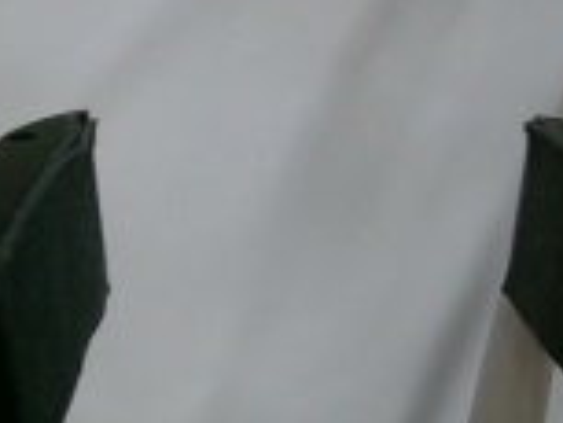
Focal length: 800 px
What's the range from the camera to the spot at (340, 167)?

Seen from the camera, the spot at (340, 167) lies at a depth of 28.4 cm.

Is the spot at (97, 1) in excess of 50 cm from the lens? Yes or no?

no

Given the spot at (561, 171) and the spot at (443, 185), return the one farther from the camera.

For the spot at (561, 171) versus the spot at (443, 185), the deeper object is the spot at (443, 185).

